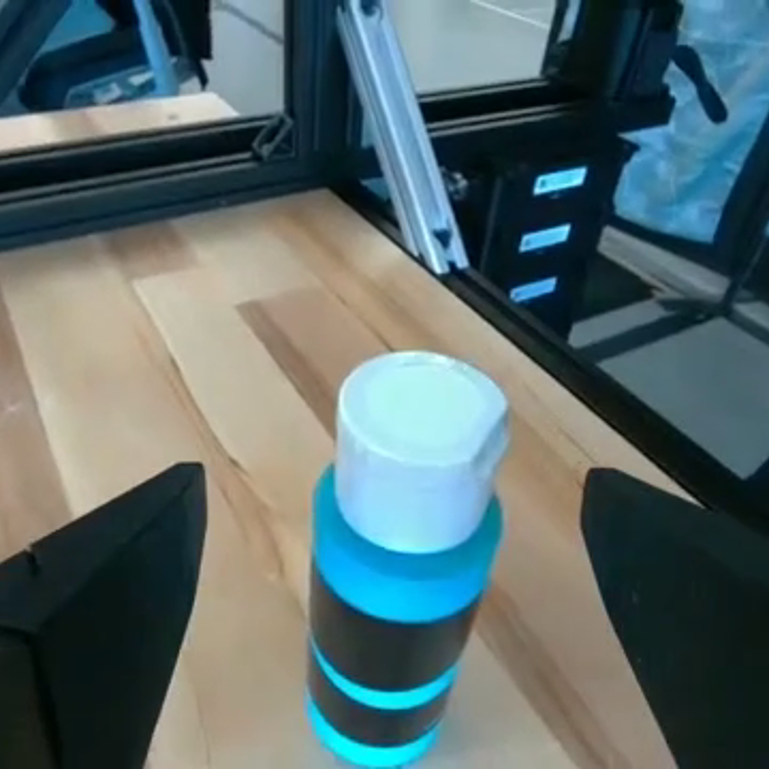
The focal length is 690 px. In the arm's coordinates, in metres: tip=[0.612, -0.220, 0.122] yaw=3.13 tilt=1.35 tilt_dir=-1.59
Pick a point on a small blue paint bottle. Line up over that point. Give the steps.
Small blue paint bottle: pixel (396, 560)
Where the gripper would land: (401, 510)
Offset right in the picture: about 0.000 m
Offset up in the picture: about -0.001 m
Picture right, in the arm's axes = (cos(yaw), sin(yaw)) = (cos(3.13), sin(3.13)) = (-1.000, 0.012)
Picture up, in the arm's axes = (-sin(yaw), cos(yaw)) = (-0.012, -1.000)
Move = offset right * picture right + offset up * picture up = 0.000 * (-1.000, 0.012) + (-0.001) * (-0.012, -1.000) = (0.000, 0.001) m
Target = tip + move = (0.612, -0.220) + (0.000, 0.001) = (0.612, -0.219) m
Distance to move = sqrt(0.000^2 + 0.001^2) = 0.001 m
Already lined up (within 0.02 m)? 0.001 < 0.02, so yes
